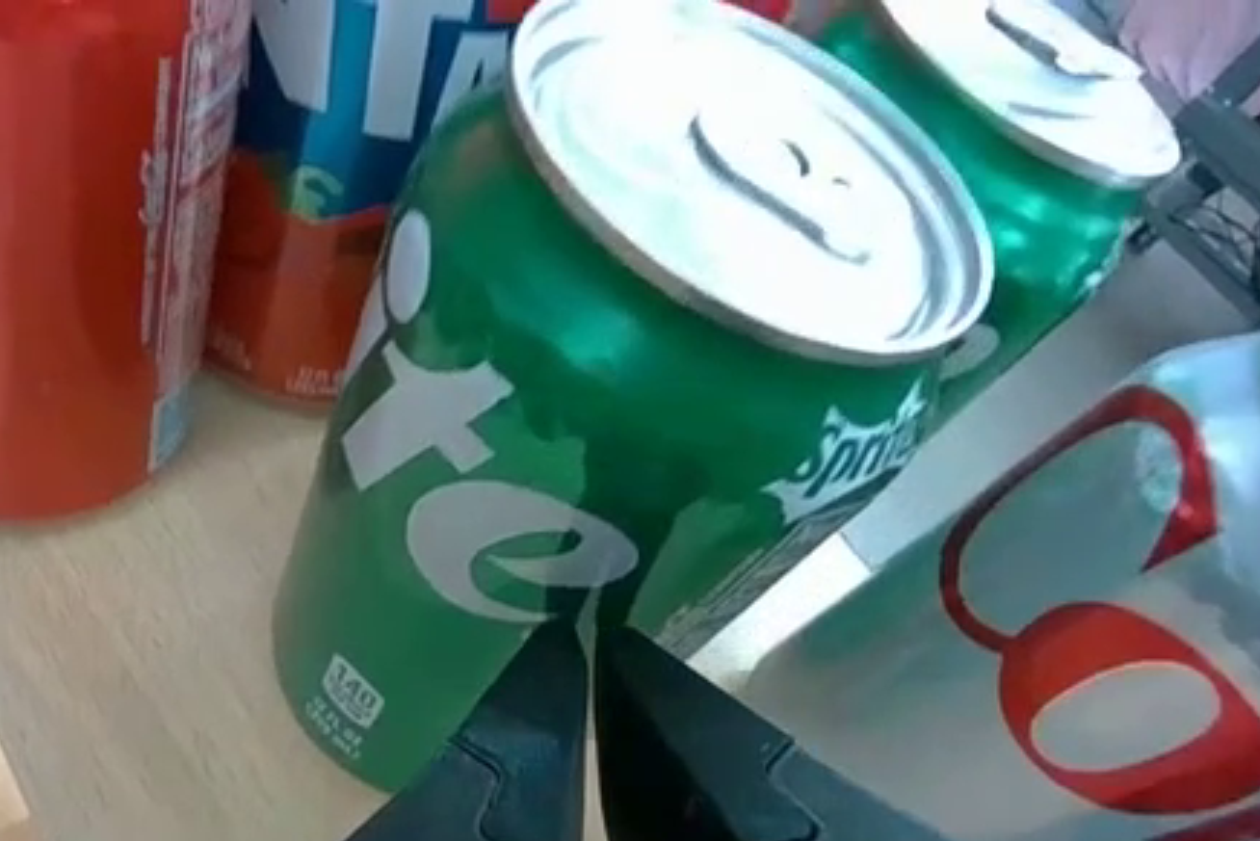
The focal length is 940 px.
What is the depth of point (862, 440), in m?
0.097
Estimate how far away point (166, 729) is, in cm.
16.2
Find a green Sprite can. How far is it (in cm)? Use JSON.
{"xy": [680, 290], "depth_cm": 8.5}
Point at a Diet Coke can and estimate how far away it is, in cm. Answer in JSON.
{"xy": [1131, 674], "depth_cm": 11.9}
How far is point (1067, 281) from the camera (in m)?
0.138
